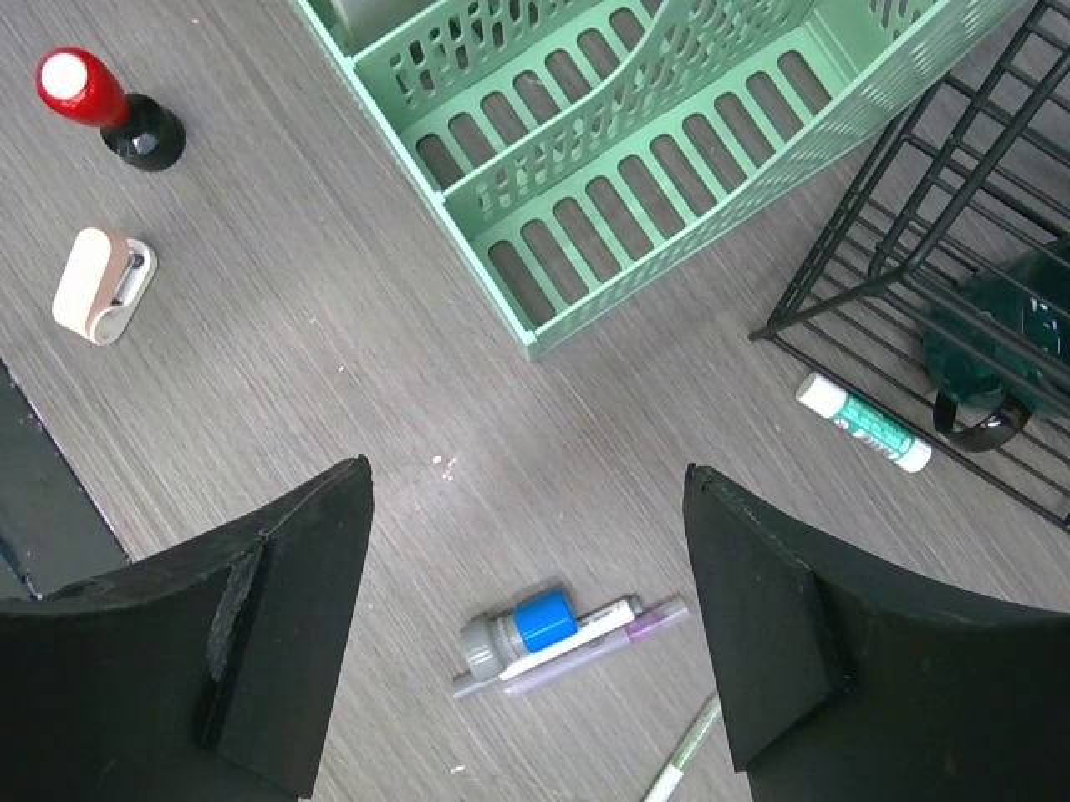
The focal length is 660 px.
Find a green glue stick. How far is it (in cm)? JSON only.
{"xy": [823, 396], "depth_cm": 37.5}
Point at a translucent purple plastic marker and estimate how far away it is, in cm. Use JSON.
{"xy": [671, 614], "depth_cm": 38.6}
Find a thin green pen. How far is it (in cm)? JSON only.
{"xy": [704, 722], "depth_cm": 38.4}
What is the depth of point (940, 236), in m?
0.223
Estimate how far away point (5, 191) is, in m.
0.402
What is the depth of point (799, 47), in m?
0.395
